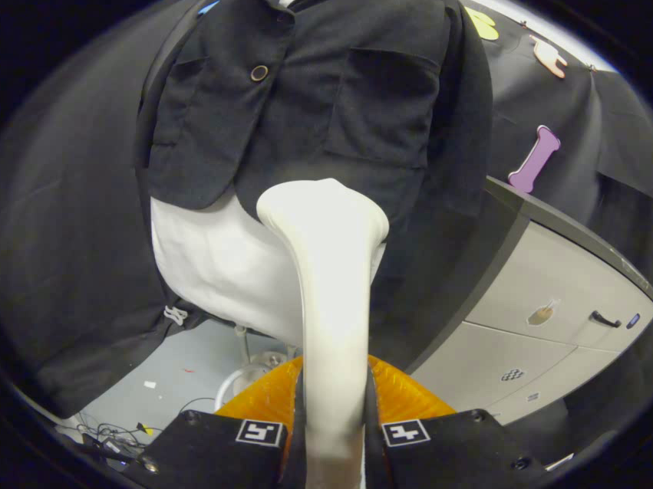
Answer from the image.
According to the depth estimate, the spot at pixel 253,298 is 310 millimetres from the camera.
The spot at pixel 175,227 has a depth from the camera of 293 millimetres.
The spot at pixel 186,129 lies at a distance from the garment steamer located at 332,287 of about 290 millimetres.
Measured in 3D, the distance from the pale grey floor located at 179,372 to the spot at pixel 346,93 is 1443 millimetres.
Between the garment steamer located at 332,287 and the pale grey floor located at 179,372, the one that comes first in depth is the garment steamer.
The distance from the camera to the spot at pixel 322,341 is 115 millimetres.
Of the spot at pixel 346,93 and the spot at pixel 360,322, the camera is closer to the spot at pixel 360,322.
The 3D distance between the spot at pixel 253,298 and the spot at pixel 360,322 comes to 221 millimetres.
